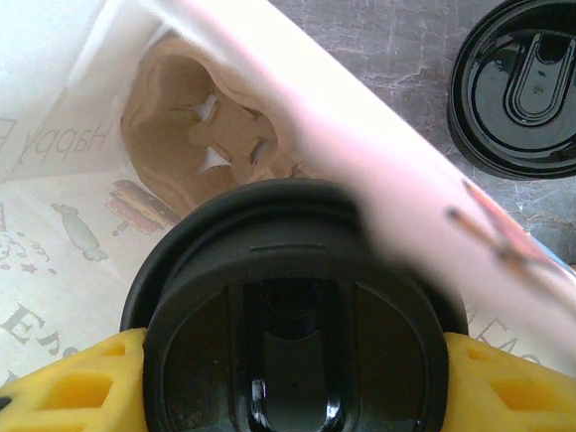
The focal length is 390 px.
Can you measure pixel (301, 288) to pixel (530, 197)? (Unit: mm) 243 mm
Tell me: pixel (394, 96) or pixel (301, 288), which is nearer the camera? Pixel (301, 288)
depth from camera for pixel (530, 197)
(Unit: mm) 259 mm
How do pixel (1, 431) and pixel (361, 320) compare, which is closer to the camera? Pixel (1, 431)
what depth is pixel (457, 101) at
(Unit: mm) 201 mm
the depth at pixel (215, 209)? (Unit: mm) 93 mm
